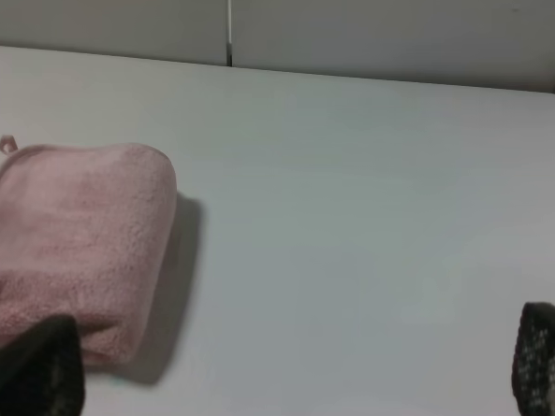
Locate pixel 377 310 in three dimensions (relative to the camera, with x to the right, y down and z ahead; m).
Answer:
(0.079, 0.081, 0.451)

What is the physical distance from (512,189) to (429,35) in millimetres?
208

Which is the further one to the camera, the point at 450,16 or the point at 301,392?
the point at 450,16

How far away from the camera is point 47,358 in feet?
0.314

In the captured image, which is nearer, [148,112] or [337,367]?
[337,367]

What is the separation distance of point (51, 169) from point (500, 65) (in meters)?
0.513

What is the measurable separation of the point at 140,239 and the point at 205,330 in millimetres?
83

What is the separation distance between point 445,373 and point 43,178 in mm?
349

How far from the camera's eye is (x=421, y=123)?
2.055ft

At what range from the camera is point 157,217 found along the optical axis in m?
0.445

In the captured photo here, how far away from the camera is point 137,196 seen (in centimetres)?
44.9

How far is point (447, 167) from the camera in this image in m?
0.579

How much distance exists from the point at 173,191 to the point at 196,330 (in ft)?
0.391

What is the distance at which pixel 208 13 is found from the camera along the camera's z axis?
2.099 ft

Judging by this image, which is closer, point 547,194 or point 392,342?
point 392,342

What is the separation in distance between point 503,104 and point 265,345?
42.4 cm

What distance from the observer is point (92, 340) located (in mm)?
388

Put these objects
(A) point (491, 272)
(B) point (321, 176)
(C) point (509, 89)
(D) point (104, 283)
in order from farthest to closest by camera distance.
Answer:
(C) point (509, 89), (B) point (321, 176), (A) point (491, 272), (D) point (104, 283)

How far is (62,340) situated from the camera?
0.329 ft

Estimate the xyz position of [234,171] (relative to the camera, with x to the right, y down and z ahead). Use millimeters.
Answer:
(-42, -35, 553)

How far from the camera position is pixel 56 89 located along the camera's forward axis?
627mm

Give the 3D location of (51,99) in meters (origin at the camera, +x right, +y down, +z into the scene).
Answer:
(-0.240, -0.116, 0.614)

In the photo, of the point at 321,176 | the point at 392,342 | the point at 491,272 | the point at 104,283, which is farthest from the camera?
the point at 321,176
